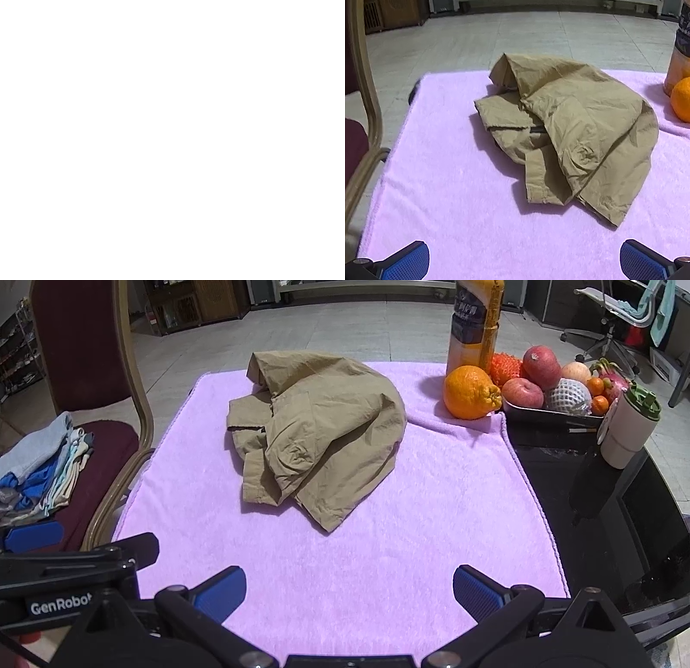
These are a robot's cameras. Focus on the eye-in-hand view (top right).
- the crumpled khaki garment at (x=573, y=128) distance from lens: 0.413 metres.
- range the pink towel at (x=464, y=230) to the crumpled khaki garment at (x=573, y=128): 0.205 metres.
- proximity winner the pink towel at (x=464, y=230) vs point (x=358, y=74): The pink towel at (x=464, y=230).
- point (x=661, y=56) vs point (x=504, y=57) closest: Point (x=504, y=57).
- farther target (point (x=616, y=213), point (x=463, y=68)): Point (x=463, y=68).
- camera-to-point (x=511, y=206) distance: 0.428 metres.
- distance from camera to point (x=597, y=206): 0.401 metres.
